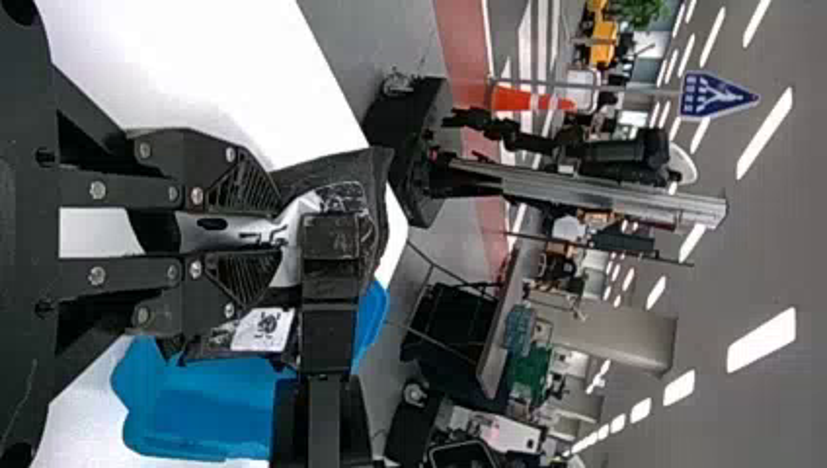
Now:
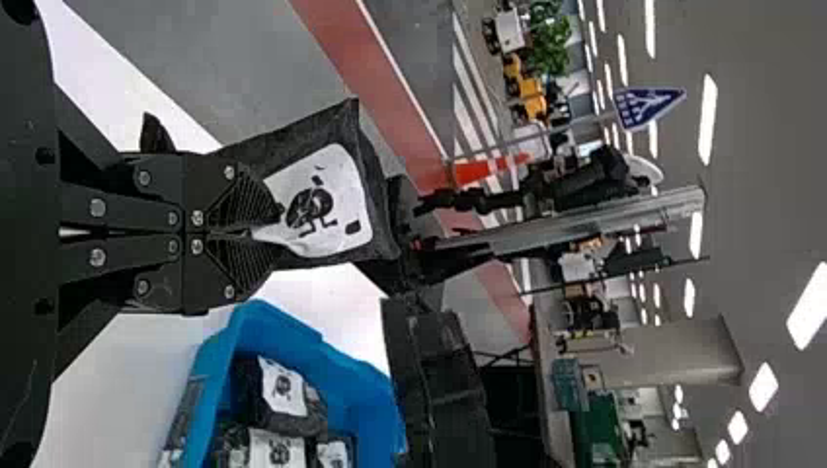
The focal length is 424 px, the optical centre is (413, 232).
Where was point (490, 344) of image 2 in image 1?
[463, 268]
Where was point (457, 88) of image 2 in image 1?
[531, 5]
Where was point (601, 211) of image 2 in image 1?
[621, 190]
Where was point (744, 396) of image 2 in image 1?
[659, 389]
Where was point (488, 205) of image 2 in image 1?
[516, 143]
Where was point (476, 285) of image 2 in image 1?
[472, 212]
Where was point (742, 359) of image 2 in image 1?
[673, 360]
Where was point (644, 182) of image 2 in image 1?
[676, 177]
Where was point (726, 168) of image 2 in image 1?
[754, 190]
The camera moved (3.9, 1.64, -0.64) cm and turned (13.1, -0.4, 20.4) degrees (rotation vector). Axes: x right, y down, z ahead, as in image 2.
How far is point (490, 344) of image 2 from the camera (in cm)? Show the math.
Same point in image 1: (463, 268)
Lens distortion: small
With the camera's turn undone = (463, 268) rotated by (-13.1, 0.4, -20.4) degrees = (496, 346)
Parallax in x = 496 − 490 = 6 px, too small to triangulate
Depth ≈ 412.0 cm
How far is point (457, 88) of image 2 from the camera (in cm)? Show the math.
Same point in image 1: (531, 5)
Lens distortion: small
With the camera's turn undone = (531, 5) rotated by (-13.1, 0.4, -20.4) degrees = (460, 92)
Parallax in y = 92 − 88 = 4 px, too small to triangulate
Depth ≈ 521.9 cm
